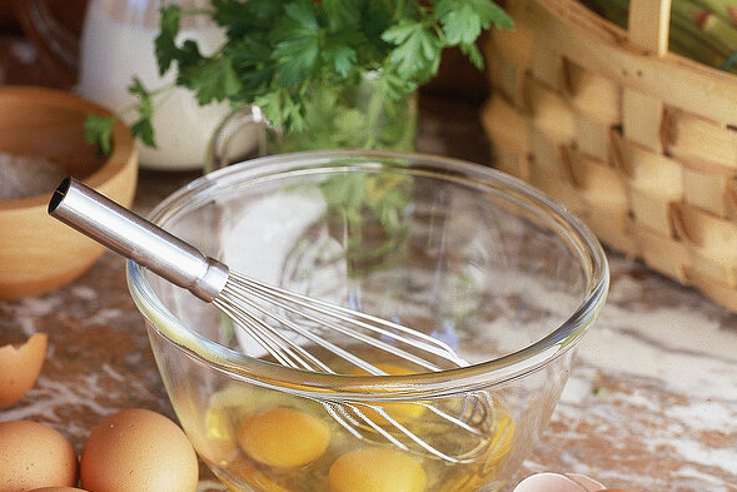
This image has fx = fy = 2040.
What distance separates the metal wire whisk from the camera? [centimetres] Answer: 79.8 centimetres
Does the parsley bunch lie beyond 100 centimetres of the camera? (Y/N) Answer: N
Depth of the glass mixing bowl seen at [396, 276] from the viewer? [centimetres] Answer: 88.8 centimetres
How far is pixel [671, 477] from where the picture was taken? [centimetres] Answer: 78.7 centimetres
Give me the range from the camera to pixel [471, 448]. [centimetres] Answer: 76.3 centimetres
